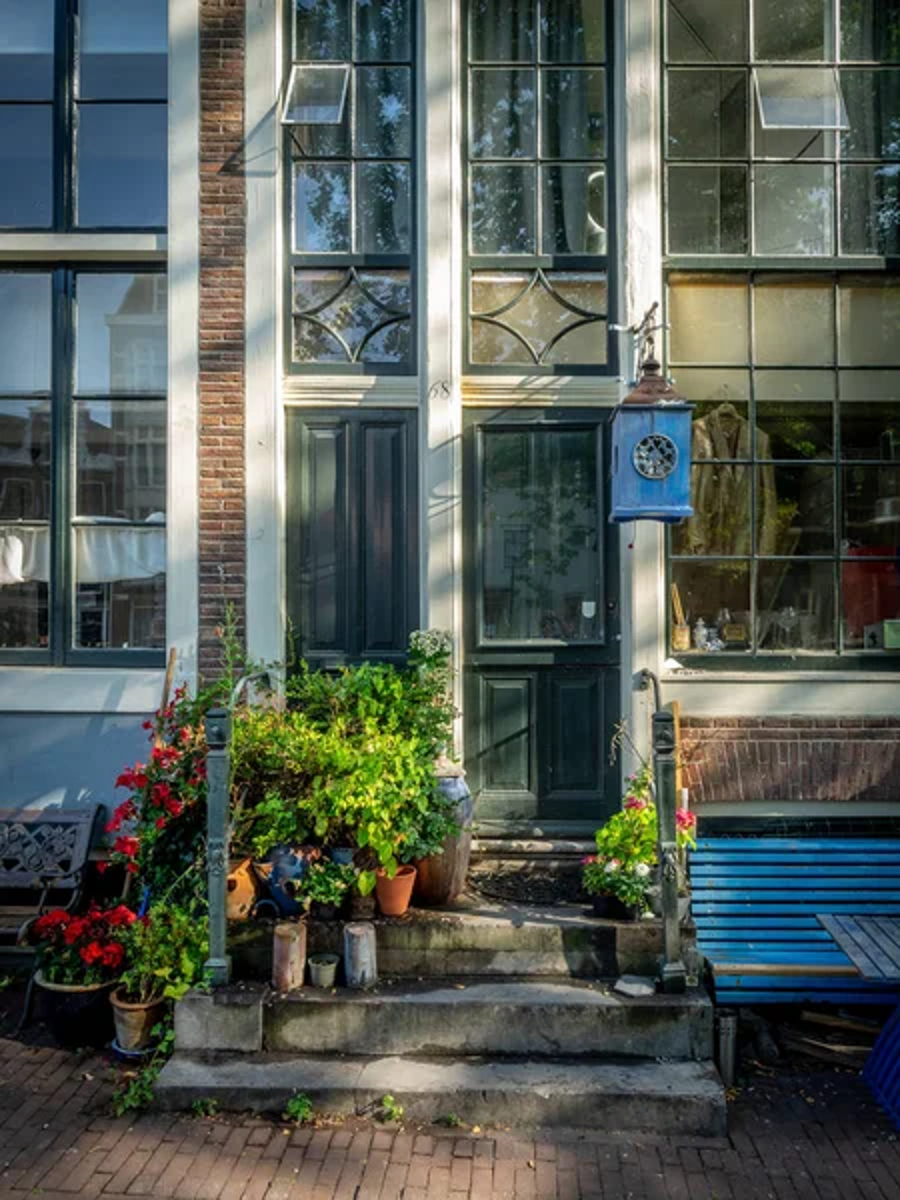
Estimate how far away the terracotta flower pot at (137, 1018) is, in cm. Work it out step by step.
Opposite edges: (120, 990), (120, 1052)
Actual size ≈ 27.7 cm
Size in the image = 1052 − 990 = 62 px
Focal length ≈ 1010 px
Distance from the camera = focal length × actual size / size in the image = 1010 × 27.7 / 62 = 451.2 cm
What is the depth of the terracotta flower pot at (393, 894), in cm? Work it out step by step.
Opposite edges: (399, 867), (399, 917)
Actual size ≈ 23.7 cm
Size in the image = 917 − 867 = 50 px
Distance from the camera = focal length × actual size / size in the image = 1010 × 23.7 / 50 = 478.7 cm
